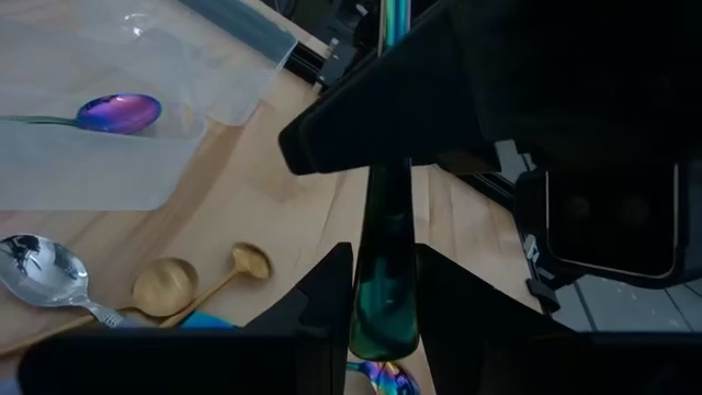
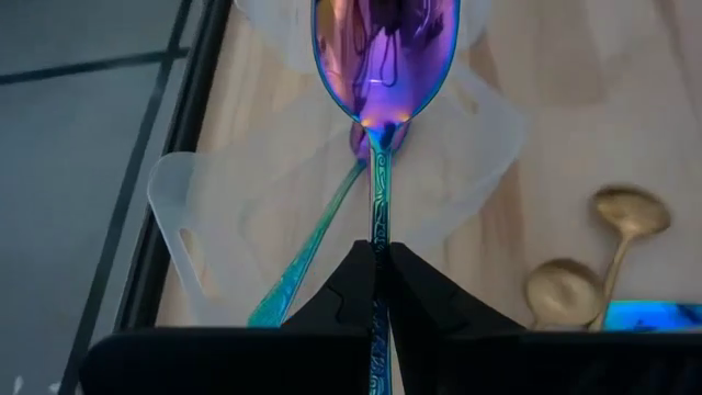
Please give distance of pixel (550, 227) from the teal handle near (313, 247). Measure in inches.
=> 6.2 in
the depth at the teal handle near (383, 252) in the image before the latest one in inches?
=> 3.5 in
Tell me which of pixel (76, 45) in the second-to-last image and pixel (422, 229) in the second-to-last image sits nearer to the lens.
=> pixel (76, 45) in the second-to-last image
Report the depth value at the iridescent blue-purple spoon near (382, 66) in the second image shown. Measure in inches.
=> 4.1 in
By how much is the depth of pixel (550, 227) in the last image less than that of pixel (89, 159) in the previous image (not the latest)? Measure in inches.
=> 1.7 in
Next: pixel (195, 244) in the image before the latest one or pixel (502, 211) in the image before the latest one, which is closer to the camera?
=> pixel (195, 244) in the image before the latest one
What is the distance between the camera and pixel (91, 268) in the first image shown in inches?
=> 9.0 in
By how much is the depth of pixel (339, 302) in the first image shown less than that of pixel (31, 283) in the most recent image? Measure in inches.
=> 52.9 in
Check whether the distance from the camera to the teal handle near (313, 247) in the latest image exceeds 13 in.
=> no
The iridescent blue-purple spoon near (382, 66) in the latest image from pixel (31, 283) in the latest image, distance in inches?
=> 74.3 in
